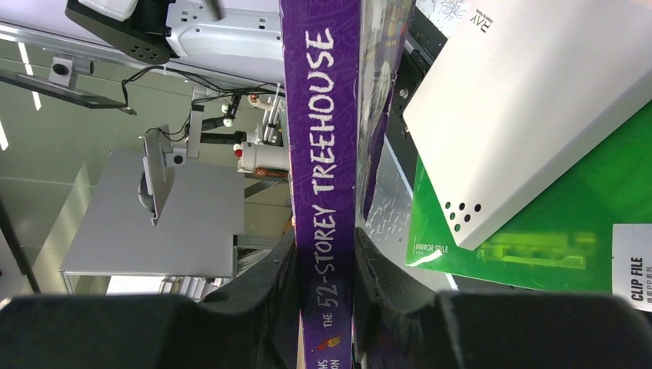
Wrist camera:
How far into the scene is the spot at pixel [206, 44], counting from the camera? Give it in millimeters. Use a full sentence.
The camera is separated from the spot at pixel [206, 44] by 458 millimeters.
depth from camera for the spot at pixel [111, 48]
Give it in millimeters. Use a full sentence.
Measured from the camera, the spot at pixel [111, 48] is 728 millimeters away.
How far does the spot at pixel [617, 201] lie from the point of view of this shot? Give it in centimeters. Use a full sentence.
The spot at pixel [617, 201] appears at a camera distance of 22.6 centimeters.
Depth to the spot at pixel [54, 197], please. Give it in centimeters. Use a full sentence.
In camera coordinates, the spot at pixel [54, 197] has a depth of 332.4 centimeters.
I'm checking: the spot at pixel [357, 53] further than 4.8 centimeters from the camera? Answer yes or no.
Yes
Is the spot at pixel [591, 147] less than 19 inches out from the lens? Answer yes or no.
Yes
